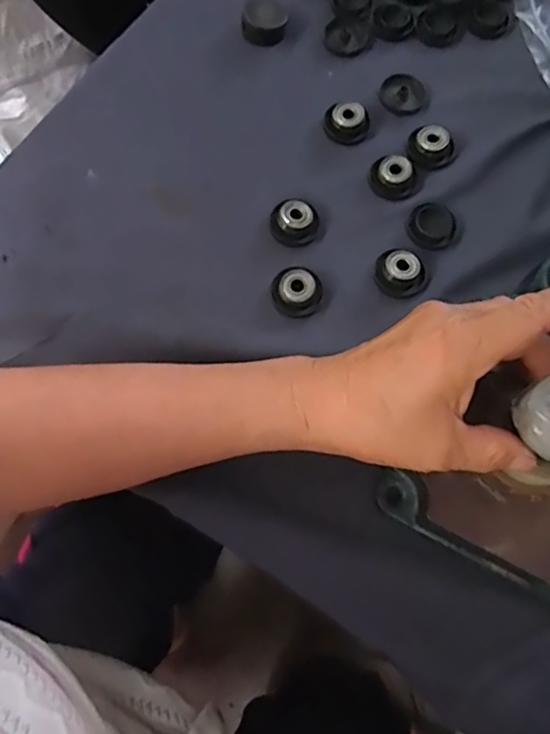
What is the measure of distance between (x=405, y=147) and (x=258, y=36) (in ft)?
0.48

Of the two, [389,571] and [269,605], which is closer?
[389,571]

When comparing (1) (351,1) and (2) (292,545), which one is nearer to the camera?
(2) (292,545)

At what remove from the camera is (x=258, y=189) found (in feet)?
1.32

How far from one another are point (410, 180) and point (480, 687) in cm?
30.0

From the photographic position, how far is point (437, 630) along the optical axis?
31.7 cm

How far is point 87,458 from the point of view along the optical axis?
29.3 centimetres

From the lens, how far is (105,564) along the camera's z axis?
41.9 cm

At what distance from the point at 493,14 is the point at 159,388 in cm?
39.7

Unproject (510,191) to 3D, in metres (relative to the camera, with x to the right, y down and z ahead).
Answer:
(0.161, -0.120, 0.405)

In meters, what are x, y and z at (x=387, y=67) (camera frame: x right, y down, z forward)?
(0.085, -0.226, 0.441)

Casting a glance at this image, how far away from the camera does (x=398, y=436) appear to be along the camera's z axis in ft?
0.91

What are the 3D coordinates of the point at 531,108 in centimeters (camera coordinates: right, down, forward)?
(18.7, -18.9, 43.1)

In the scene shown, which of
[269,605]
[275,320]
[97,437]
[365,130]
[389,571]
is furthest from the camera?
[269,605]

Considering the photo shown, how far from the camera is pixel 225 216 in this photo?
0.40 meters

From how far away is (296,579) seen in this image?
33.5cm

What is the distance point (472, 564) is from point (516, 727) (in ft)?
0.25

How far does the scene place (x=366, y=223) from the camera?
39.8cm

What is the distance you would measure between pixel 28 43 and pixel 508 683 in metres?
0.80

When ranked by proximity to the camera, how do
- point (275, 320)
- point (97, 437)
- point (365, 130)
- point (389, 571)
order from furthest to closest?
point (365, 130) > point (275, 320) > point (389, 571) > point (97, 437)

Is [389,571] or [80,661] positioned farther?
[80,661]

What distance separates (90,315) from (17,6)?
53.8cm

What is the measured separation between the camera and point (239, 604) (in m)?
0.75
